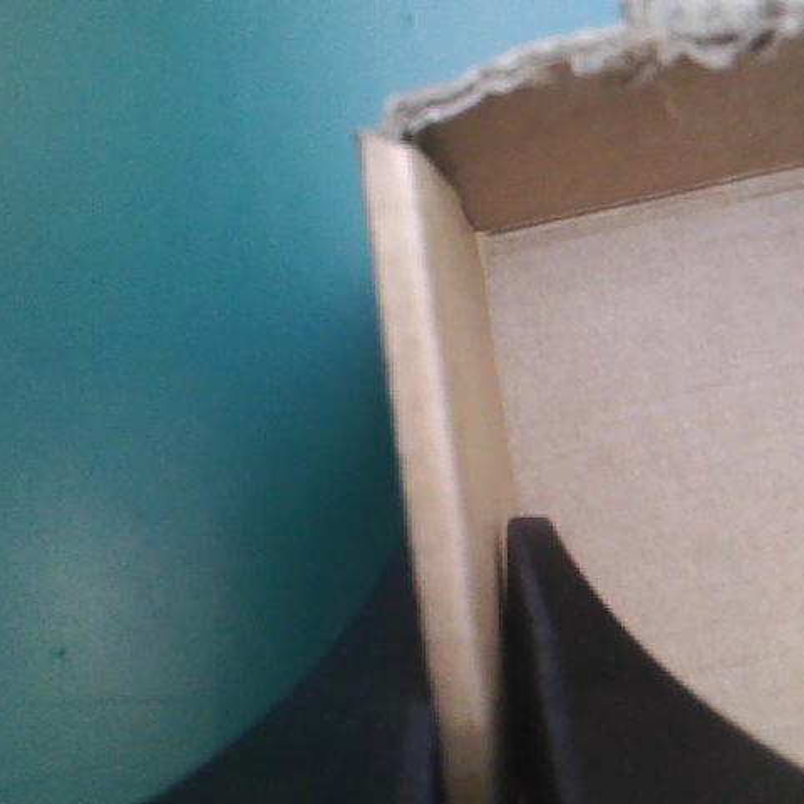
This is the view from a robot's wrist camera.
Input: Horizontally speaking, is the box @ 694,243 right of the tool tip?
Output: Yep.
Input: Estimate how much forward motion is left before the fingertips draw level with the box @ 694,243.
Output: The box @ 694,243 is 5.0 centimetres ahead.
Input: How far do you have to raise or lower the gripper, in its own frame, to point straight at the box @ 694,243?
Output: It's 3.8 centimetres up in the gripper's frame.
